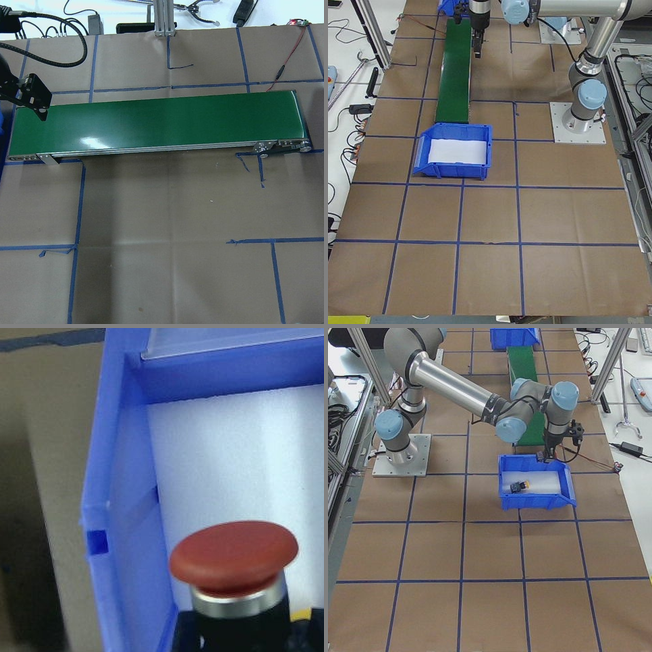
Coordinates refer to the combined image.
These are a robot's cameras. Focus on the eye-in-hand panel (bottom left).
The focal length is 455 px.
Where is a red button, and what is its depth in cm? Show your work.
Location: (235, 556)
Opposite edges: (169, 563), (296, 555)
Apparent size = √((296 - 169)² + (563 - 555)²) = 127 px
Physical size ≈ 4.2 cm
Depth = focal length · physical size / apparent size = 455 · 4.2 / 127 = 15.0 cm
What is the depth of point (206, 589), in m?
0.145
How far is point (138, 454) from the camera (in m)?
0.256
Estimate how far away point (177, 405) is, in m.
0.292
